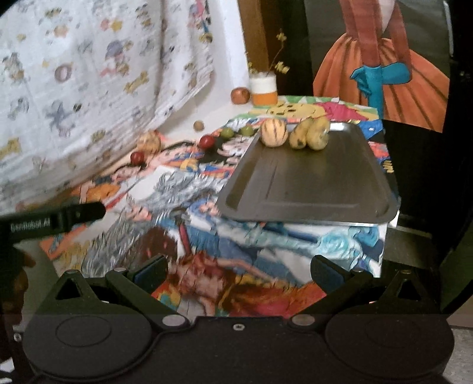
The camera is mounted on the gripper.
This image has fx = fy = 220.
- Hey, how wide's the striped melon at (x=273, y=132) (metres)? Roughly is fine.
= 0.05
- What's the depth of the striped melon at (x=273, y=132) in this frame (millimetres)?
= 353
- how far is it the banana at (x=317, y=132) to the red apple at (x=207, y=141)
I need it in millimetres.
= 202
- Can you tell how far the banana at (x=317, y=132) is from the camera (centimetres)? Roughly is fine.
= 31
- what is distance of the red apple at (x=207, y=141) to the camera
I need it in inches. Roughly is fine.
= 16
